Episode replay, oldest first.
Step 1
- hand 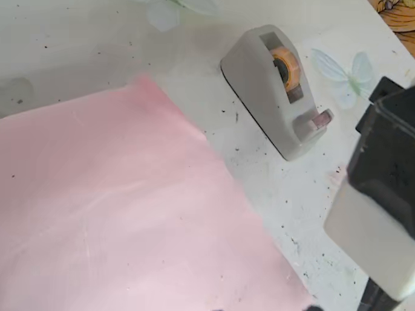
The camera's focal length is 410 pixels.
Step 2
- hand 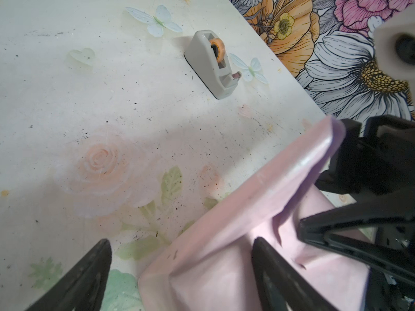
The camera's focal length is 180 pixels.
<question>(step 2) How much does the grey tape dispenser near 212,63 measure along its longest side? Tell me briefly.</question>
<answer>About 4.7 in, I think.</answer>
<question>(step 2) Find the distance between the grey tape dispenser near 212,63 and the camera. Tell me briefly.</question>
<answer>It's 12.5 in away.</answer>
